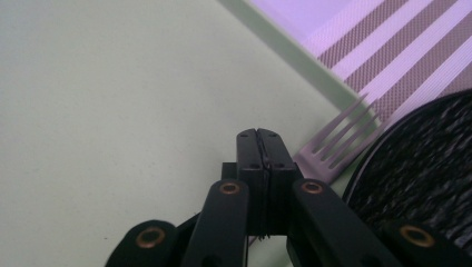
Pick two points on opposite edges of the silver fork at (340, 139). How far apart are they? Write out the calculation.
Actual size ≈ 2.4 cm
Edge pixels: (326, 125), (357, 156)
Size in pixels = √((357 − 326)² + (156 − 125)²) = 44 px
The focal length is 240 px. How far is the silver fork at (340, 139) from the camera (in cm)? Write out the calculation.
Depth = focal length × actual size ÷ size in pixels = 240 × 2.4 ÷ 44 = 13.1 cm
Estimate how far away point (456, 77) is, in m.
0.153
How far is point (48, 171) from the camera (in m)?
0.137
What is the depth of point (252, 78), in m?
0.153
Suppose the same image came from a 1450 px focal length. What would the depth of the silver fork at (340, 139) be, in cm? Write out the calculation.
Depth = focal length × actual size ÷ size in pixels = 1450 × 2.4 ÷ 44 = 79.1 cm
